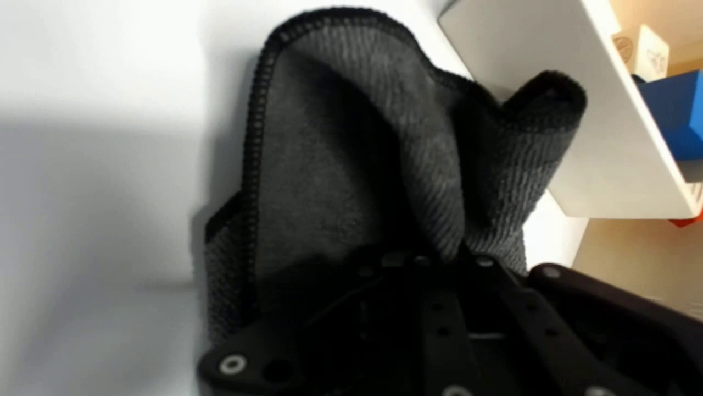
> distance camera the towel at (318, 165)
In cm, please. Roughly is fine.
13 cm from the camera.
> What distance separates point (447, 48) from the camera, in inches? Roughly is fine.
Roughly 8 in from the viewpoint.
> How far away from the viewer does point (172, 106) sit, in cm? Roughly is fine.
The depth is 13 cm.
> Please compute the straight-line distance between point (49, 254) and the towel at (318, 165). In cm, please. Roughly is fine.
roughly 8 cm
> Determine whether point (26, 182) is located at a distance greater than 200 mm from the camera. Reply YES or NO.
NO
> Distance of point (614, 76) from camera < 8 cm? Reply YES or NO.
NO
